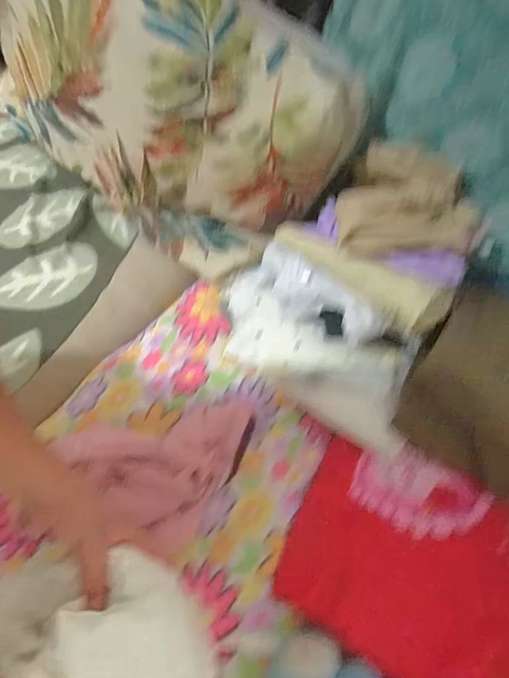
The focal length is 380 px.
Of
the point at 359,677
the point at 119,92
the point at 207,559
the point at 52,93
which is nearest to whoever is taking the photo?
the point at 359,677

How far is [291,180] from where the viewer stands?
532 mm

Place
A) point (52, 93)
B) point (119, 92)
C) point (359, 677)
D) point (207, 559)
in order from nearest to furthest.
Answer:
point (359, 677), point (207, 559), point (119, 92), point (52, 93)

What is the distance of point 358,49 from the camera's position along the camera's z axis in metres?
0.517

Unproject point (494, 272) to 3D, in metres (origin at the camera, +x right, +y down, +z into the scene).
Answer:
(0.371, -0.102, 0.582)

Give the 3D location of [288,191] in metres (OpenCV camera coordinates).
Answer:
(0.049, -0.214, 0.548)

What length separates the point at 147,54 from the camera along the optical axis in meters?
0.542

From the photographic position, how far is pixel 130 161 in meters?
0.629

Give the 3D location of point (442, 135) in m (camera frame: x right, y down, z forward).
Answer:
(0.254, -0.276, 0.511)

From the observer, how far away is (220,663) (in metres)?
0.471

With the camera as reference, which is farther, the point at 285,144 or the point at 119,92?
the point at 119,92

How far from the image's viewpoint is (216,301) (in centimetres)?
66.8

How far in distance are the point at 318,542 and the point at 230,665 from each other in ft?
0.593

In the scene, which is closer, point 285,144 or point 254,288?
point 285,144

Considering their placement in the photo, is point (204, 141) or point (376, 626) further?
point (204, 141)

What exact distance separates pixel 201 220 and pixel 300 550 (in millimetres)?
539

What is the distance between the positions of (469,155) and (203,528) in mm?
627

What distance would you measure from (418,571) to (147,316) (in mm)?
562

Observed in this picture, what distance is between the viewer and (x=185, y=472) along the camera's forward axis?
1.625ft

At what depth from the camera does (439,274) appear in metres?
0.484

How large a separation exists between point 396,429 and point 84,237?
637 millimetres

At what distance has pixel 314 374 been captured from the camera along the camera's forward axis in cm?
55.0

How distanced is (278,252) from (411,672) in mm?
561
